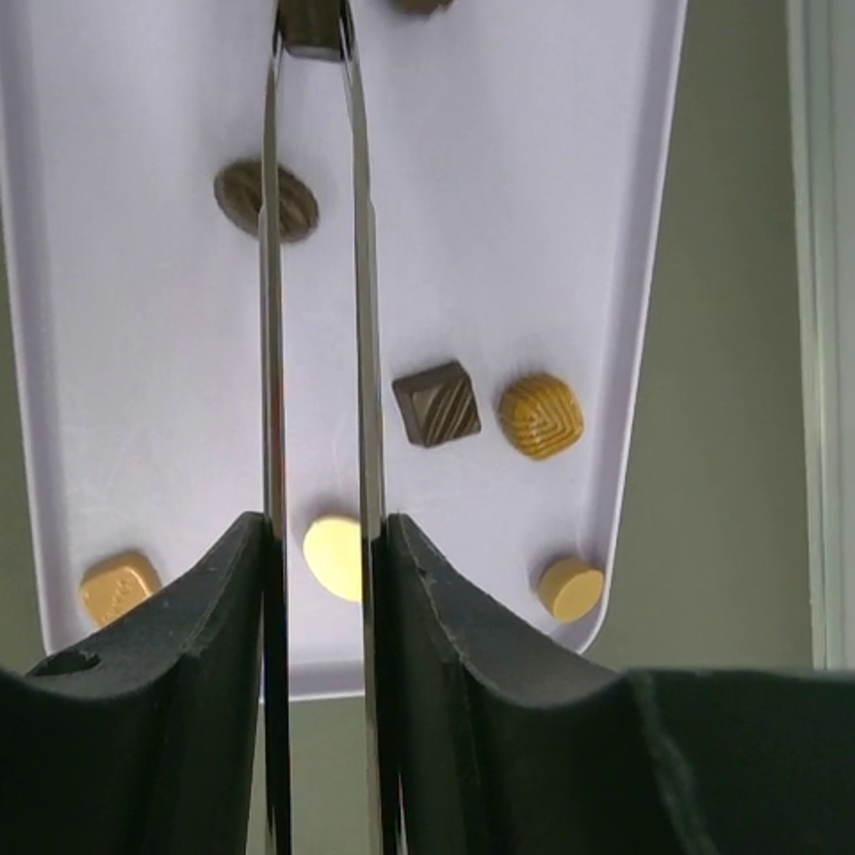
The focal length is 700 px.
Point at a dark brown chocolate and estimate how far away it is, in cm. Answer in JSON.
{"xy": [435, 399], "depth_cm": 25.0}
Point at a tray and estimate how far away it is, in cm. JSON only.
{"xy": [521, 114], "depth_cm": 24.3}
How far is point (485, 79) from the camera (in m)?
0.238
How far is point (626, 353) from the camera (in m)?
0.267
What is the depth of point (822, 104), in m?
0.264
